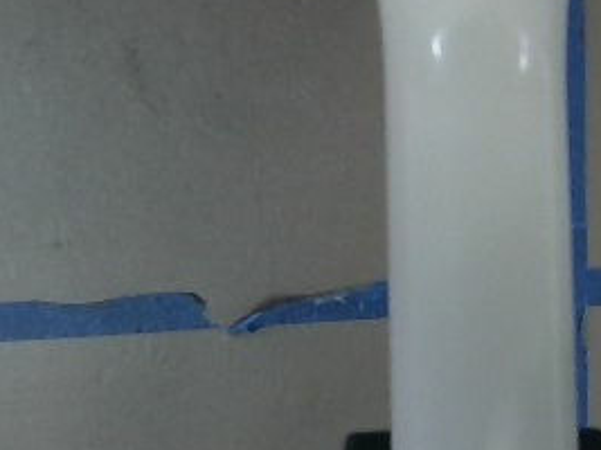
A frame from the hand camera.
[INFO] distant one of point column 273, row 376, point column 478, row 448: Point column 273, row 376.
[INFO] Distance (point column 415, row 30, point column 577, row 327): 134 millimeters.
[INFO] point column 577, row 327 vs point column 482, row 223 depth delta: 116 millimeters.
